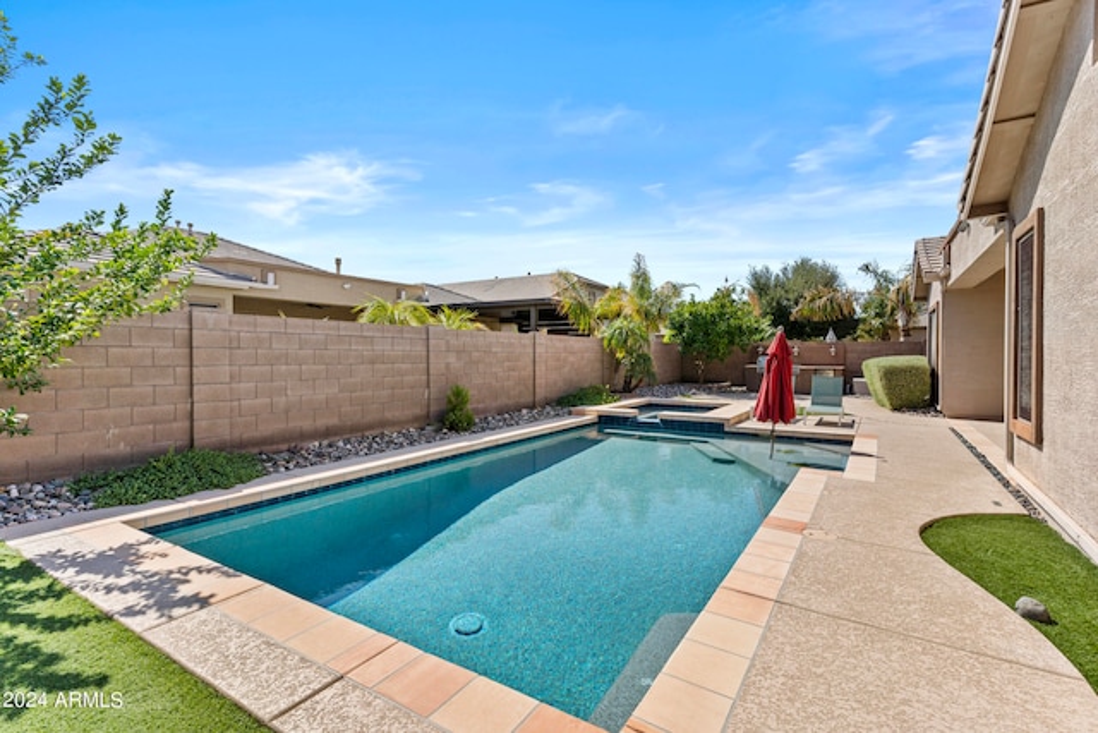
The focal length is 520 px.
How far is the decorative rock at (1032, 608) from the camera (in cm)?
325.6
